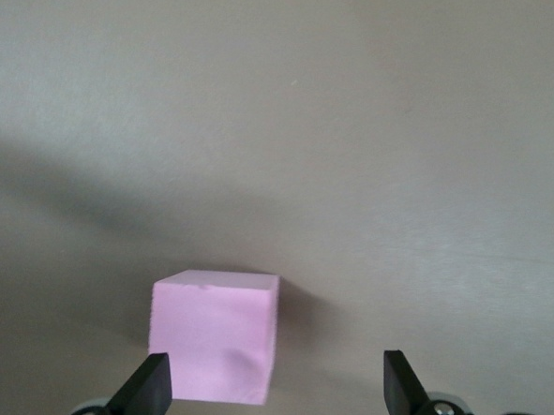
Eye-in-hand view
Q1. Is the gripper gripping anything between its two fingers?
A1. No, the fingers are open and nothing is gripped between them, though the left one is right by the pink block.

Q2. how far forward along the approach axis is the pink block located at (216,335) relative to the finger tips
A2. The forward distance from the fingertips along the gripper's axis to the pink block located at (216,335) is 2.2 cm.

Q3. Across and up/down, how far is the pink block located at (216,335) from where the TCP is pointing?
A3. To aim the arm at the pink block located at (216,335), jog it 3.3 cm left and 0.0 cm up.

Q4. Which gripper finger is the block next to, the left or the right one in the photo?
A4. The left finger

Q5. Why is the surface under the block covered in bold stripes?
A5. The surface isn't striped; it is a plain greyish-beige.

